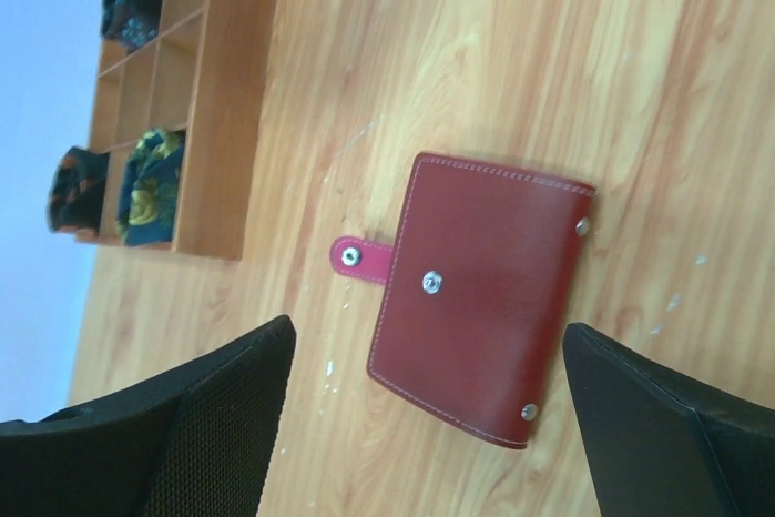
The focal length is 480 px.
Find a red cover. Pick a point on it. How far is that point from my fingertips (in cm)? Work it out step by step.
Where the fingertips would meet: pixel (429, 331), depth: about 14.9 cm
Red cover: pixel (464, 344), depth: about 19.1 cm
Forward = object depth - fingertip depth = 19.1 - 14.9 = 4.2 cm
Right of the fingertips: about 1.3 cm
Down from the fingertips: about 1.1 cm
Straight-line distance = sqrt(forward^2 + right^2 + down^2) = sqrt(4.2^2 + 1.3^2 + 1.1^2) = 4.5 cm
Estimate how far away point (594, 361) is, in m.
0.123
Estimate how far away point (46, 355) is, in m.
0.607
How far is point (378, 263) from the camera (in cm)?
24.6
